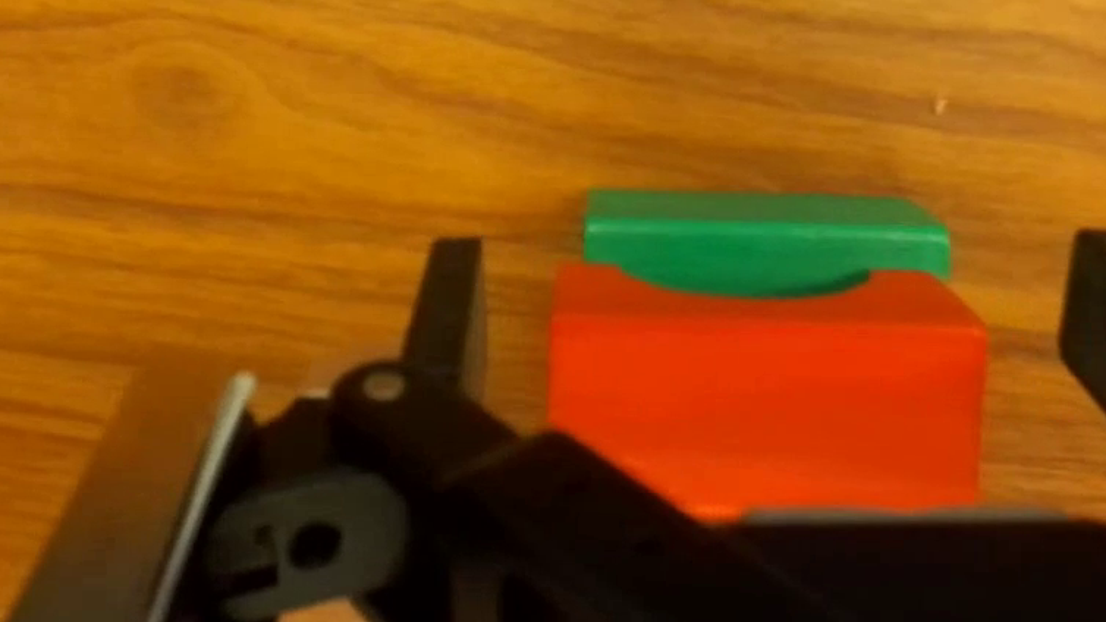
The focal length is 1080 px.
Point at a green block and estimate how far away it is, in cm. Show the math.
Pixel: (764, 245)
Endpoints: (584, 242), (948, 248)
Apparent span = √((948 − 584)² + (248 − 242)²) = 364 px
Physical span ≈ 6.3 cm
Distance = focal length × physical span / apparent span = 1080 × 6.3 / 364 = 18.7 cm
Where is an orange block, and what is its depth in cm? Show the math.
Pixel: (764, 404)
Endpoints: (549, 388), (981, 399)
Apparent span = √((981 − 549)² + (399 − 388)²) = 432 px
Physical span ≈ 6.5 cm
Distance = focal length × physical span / apparent span = 1080 × 6.5 / 432 = 16.2 cm
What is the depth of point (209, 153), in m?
0.22
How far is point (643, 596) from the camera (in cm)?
7.8
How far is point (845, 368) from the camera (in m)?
0.16
